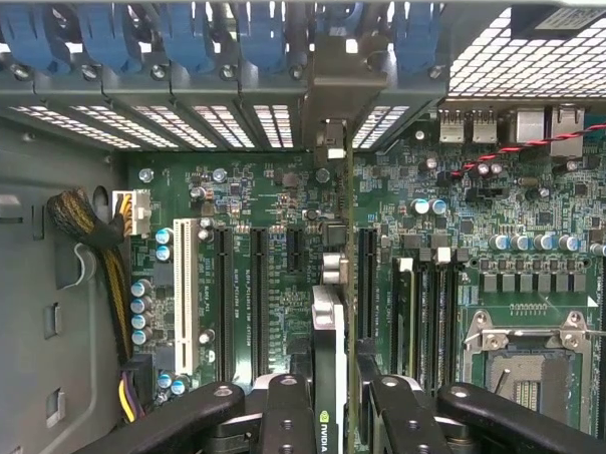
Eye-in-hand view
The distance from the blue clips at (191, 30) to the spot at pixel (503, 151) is 15.2 cm.
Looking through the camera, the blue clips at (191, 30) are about 9.9 cm away.
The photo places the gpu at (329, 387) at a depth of 13.0 cm.
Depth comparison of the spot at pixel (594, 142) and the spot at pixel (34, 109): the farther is the spot at pixel (594, 142).
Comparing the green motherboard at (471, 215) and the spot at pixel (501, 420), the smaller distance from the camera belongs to the spot at pixel (501, 420).
